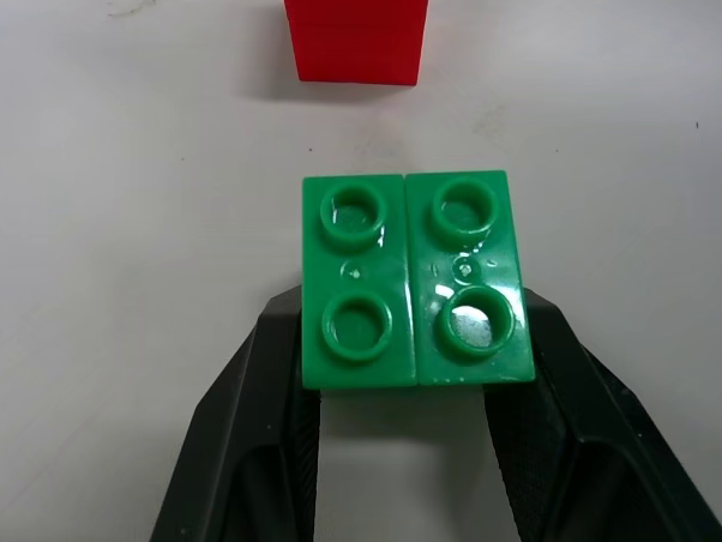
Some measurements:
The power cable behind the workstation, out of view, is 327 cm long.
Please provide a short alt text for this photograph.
Two green studded toy bricks sit side by side between black gripper fingers, with a red block beyond them.
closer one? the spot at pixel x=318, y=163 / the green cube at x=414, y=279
green cube at x=414, y=279
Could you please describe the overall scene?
Two green studded bricks are positioned side by side between the black fingers of a gripper. Beneath them is a pale surface with a few small specks and faint marks. Part of a red block is visible at the top of the view.
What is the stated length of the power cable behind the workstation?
The power cable is stated to be 327 cm long.
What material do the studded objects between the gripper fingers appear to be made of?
They appear to be made of glossy plastic.
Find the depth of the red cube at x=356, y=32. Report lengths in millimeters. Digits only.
104
